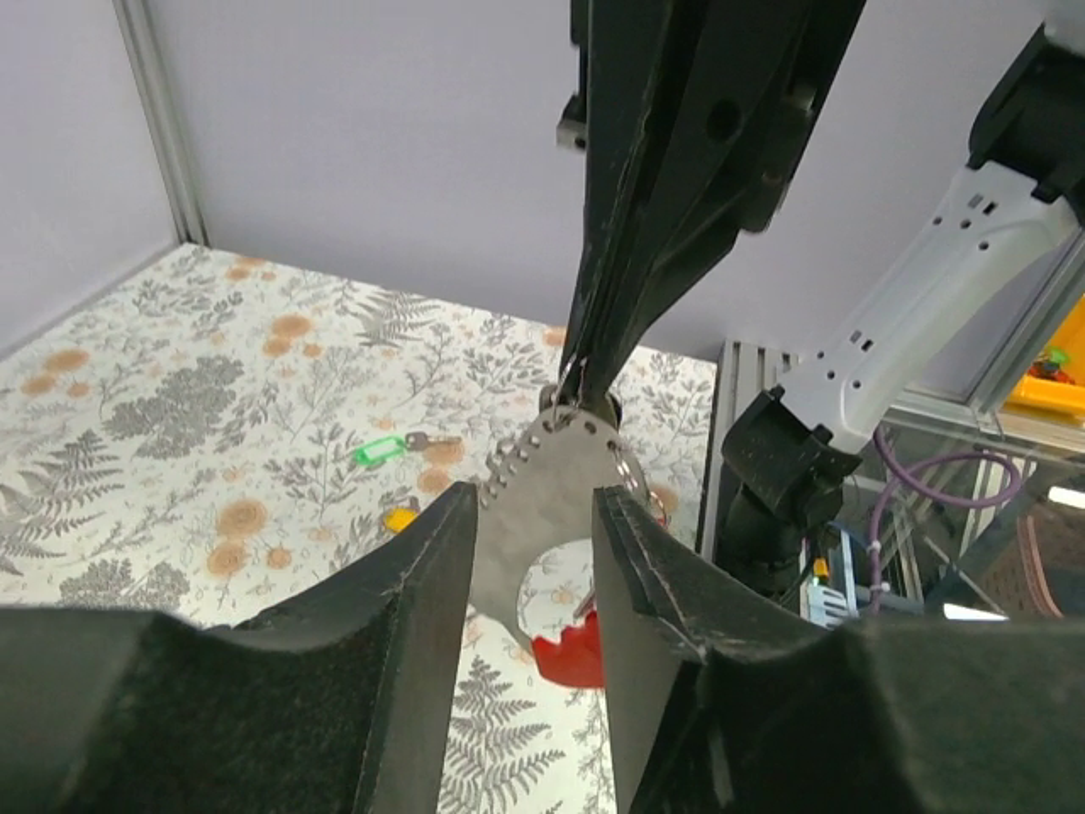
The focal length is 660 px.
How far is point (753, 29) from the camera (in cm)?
14.4
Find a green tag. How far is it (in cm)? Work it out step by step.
Pixel: (378, 450)
Opposite edges: (354, 459), (404, 442)
Apparent size = sqrt((404 - 354)**2 + (459 - 442)**2) = 53 px
True size ~ 4.8 cm
Depth = focal length * true size / apparent size = 660 * 4.8 / 53 = 59.8 cm
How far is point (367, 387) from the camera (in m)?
0.68
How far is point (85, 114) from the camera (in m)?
0.72
